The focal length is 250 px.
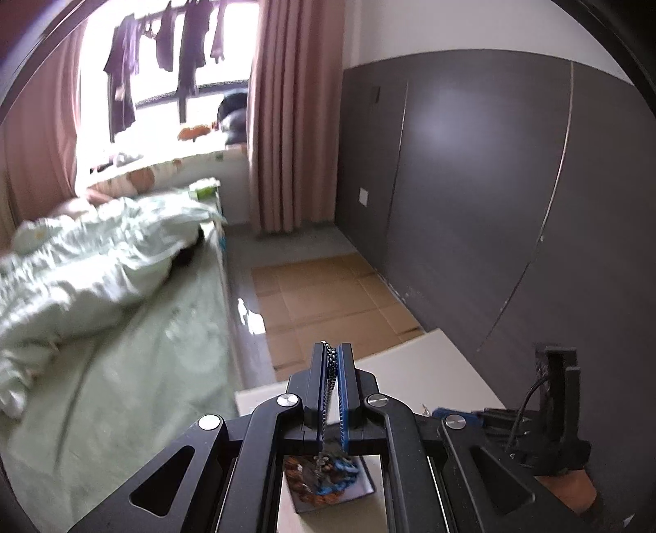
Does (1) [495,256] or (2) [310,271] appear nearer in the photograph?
(1) [495,256]

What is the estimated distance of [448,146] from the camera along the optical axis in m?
0.743

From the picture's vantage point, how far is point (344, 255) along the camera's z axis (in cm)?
156.8

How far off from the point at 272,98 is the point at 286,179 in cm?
52.4

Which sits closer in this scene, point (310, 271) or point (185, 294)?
point (185, 294)

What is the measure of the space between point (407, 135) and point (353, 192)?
2.001 feet

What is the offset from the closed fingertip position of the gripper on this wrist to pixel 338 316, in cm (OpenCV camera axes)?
(3.7, 11.2, 102.2)

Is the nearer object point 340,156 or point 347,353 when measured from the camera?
point 347,353

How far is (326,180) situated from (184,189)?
3.042 feet

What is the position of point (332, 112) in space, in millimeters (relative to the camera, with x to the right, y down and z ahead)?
(17, -1096, 1333)

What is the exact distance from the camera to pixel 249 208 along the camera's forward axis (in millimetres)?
1547

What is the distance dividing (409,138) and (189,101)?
207.9 cm

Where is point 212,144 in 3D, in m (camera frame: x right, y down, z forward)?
(-0.811, -0.963, 1.409)

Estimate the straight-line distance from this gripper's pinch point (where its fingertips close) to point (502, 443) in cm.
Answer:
16.9

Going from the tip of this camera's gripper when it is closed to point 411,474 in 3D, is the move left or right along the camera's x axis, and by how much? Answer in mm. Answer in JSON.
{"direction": "right", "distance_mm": 20}

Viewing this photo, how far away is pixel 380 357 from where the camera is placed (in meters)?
0.455

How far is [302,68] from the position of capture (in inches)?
40.68

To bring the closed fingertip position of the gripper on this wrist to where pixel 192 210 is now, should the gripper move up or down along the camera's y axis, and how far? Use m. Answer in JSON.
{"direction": "up", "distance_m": 0.271}

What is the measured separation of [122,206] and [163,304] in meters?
0.716

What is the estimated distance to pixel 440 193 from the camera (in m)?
0.850

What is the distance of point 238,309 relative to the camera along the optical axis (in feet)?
3.757

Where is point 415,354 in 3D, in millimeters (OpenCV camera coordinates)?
(166, 136, 460)

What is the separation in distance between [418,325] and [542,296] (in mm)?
641

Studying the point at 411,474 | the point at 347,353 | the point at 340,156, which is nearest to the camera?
the point at 411,474

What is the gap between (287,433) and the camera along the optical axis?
7.0 cm

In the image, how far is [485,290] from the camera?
0.743 metres

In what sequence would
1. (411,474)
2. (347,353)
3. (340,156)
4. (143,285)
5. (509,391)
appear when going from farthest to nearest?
(340,156) > (509,391) > (143,285) > (347,353) > (411,474)
